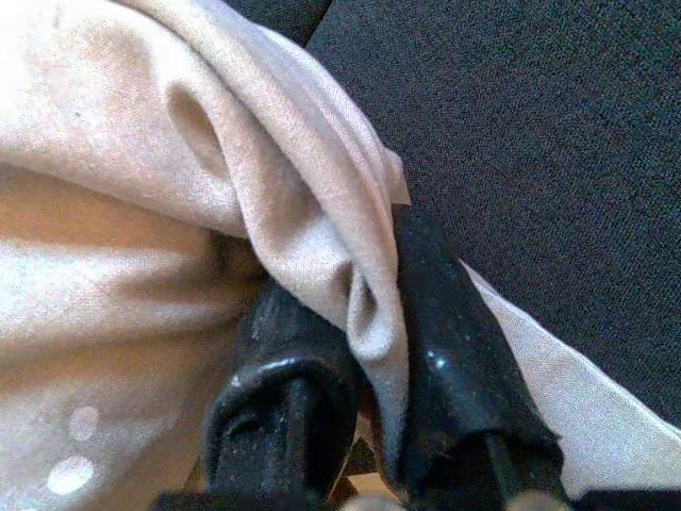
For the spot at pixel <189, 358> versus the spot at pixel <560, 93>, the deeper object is the spot at pixel <560, 93>.
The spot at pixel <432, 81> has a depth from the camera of 186mm.
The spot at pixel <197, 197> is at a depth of 62mm.
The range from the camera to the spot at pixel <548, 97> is 161mm.
